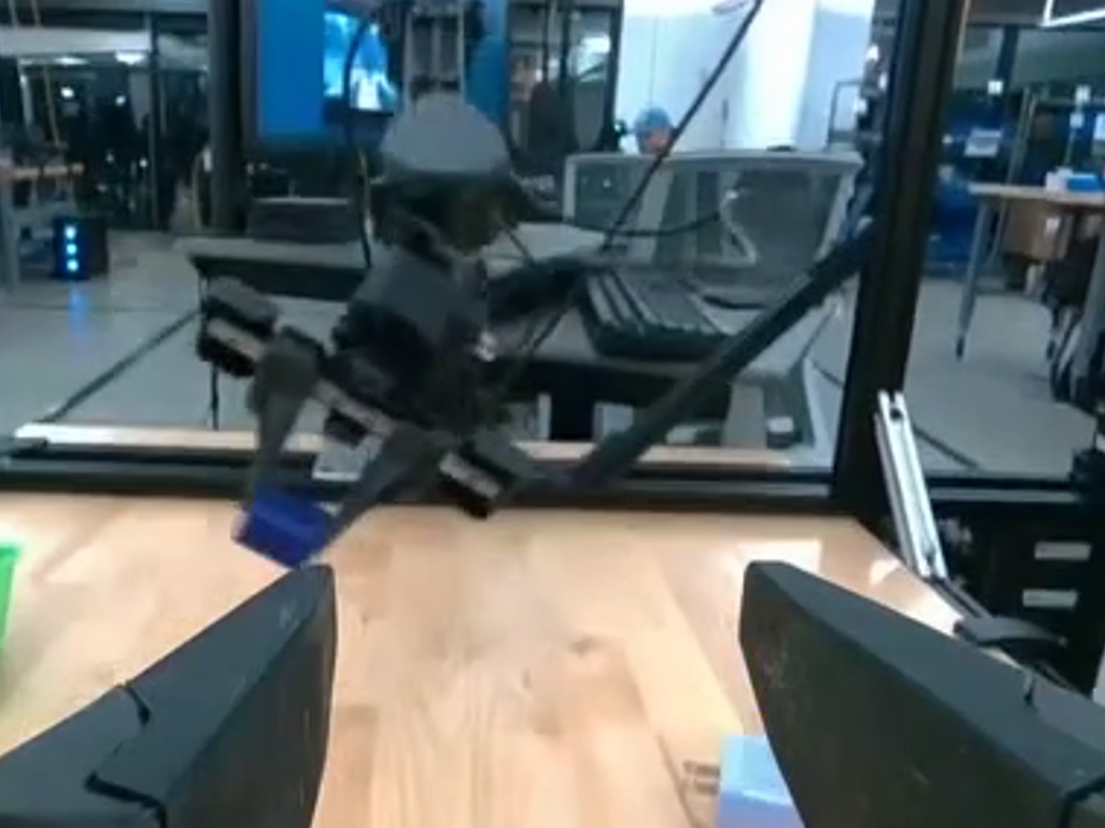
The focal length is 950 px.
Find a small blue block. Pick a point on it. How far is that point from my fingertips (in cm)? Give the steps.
Where the fingertips would meet: at (535, 595), depth ≈ 11.0 cm
Small blue block: at (287, 523), depth ≈ 40.7 cm
Ahead = object depth − fingertip depth = 40.7 − 11.0 = 29.7 cm
Right of the fingertips ≈ -7.9 cm
Down from the fingertips ≈ 2.1 cm
Total distance = √(ahead² + right² + down²) = √(29.7² + (-7.9)² + 2.1²) = 30.8 cm
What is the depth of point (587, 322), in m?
1.11
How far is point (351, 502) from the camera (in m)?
0.46
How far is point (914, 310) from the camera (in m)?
0.73
